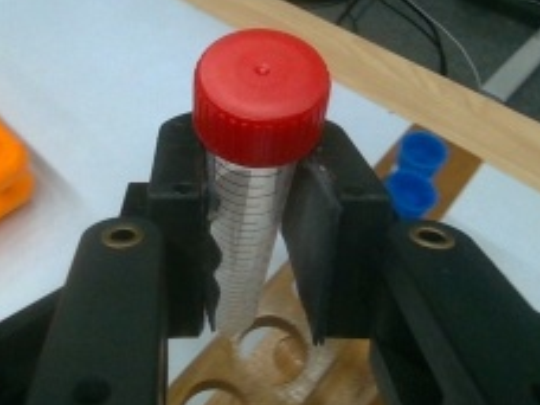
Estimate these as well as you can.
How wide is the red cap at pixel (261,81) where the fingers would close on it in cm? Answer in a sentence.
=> A gripper closing on the red cap at pixel (261,81) needs an opening of about 1.9 cm.
